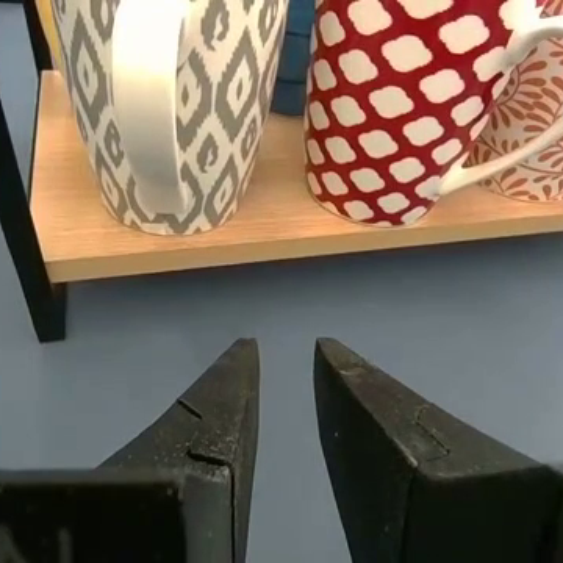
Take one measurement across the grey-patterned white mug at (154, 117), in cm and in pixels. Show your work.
True span ≈ 7.0 cm
Endpoints: (77, 117), (266, 117)
Span in the image = 266 − 77 = 189 px
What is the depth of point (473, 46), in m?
0.175
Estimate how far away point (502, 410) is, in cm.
21.9
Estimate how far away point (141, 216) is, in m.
0.209
